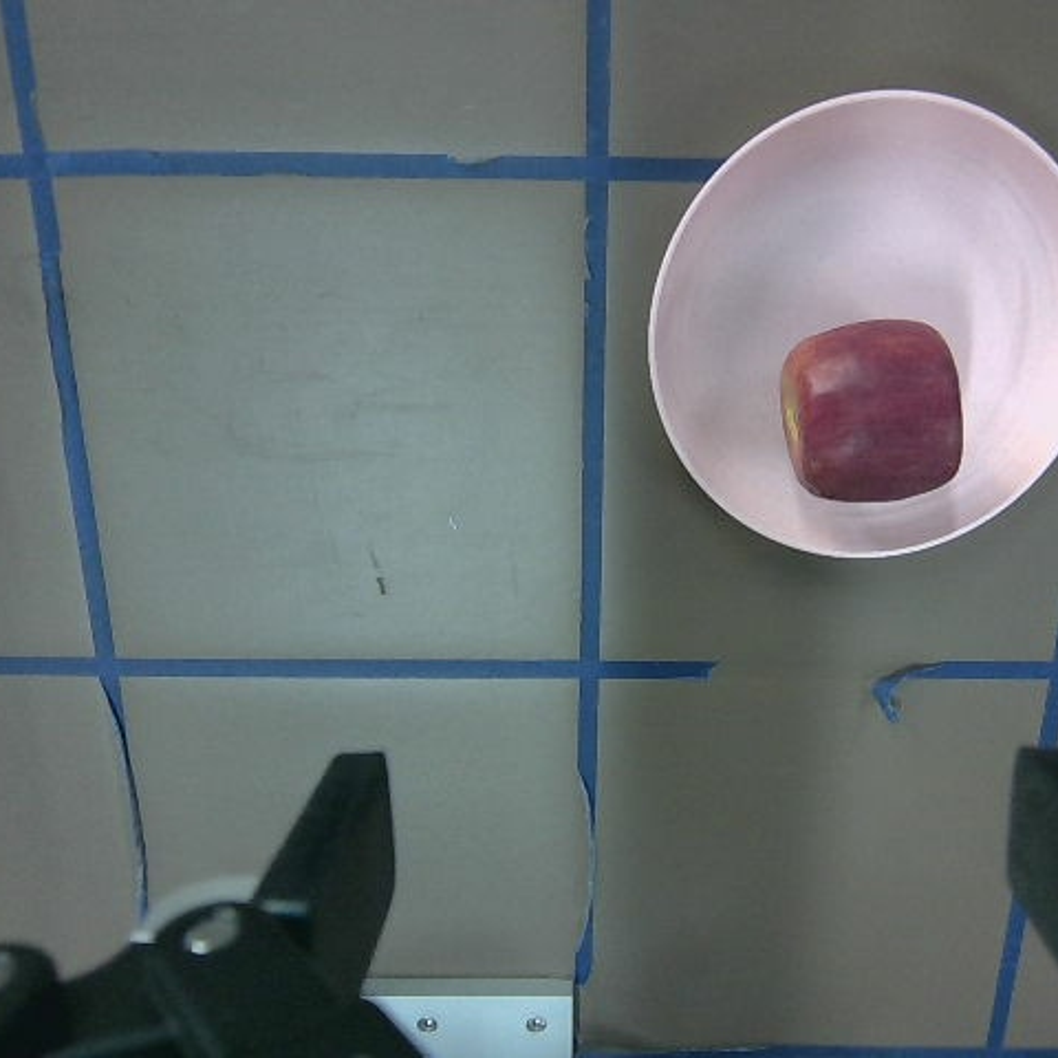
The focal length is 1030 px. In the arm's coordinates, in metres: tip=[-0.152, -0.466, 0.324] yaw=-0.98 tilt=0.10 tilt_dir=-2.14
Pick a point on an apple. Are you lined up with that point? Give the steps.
Apple: at (873, 417)
Going straight down, the gripper lands at: (636, 401)
Offset right in the image ≈ 0.089 m
Offset up in the image ≈ 0.005 m
Image right, in the arm's axes = (cos(yaw), sin(yaw)) = (cos(-0.98), sin(-0.98)) = (0.557, -0.830)
Image up, in the arm's axes = (-sin(yaw), cos(yaw)) = (0.830, 0.557)
Move = offset right * image right + offset up * image up = 0.089 * (0.557, -0.830) + 0.005 * (0.830, 0.557) = (0.054, -0.071) m
Target = tip + move = (-0.152, -0.466) + (0.054, -0.071) = (-0.098, -0.537) m
Distance to move = sqrt(0.054^2 + (-0.071)^2) = 0.089 m
Lined up (within 0.02 m)? 0.089 >= 0.02, so no
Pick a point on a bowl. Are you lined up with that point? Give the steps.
Bowl: at (878, 203)
Going straight down, the gripper lands at: (636, 401)
Offset right in the image ≈ 0.105 m
Offset up in the image ≈ 0.084 m
Image right, in the arm's axes = (cos(yaw), sin(yaw)) = (cos(-0.98), sin(-0.98)) = (0.557, -0.830)
Image up, in the arm's axes = (-sin(yaw), cos(yaw)) = (0.830, 0.557)
Move = offset right * image right + offset up * image up = 0.105 * (0.557, -0.830) + 0.084 * (0.830, 0.557) = (0.128, -0.040) m
Target = tip + move = (-0.152, -0.466) + (0.128, -0.040) = (-0.024, -0.506) m
Distance to move = sqrt(0.128^2 + (-0.040)^2) = 0.134 m
Lined up (within 0.02 m)? 0.134 >= 0.02, so no
